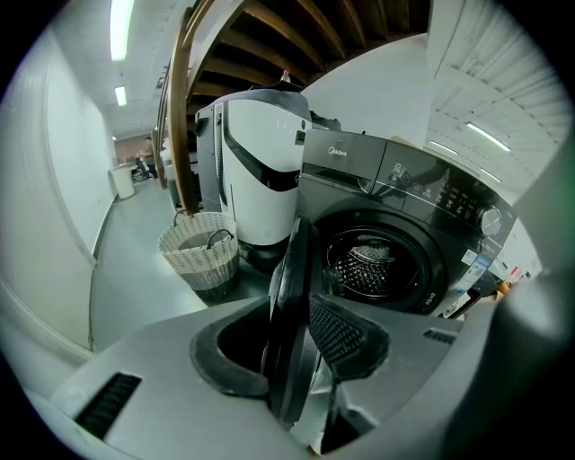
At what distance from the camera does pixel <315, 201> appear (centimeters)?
38.0
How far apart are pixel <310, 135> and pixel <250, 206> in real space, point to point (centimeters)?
47.0
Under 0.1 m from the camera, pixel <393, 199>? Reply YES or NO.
NO
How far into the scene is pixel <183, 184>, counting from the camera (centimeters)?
111.1
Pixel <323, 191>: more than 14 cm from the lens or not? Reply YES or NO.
YES
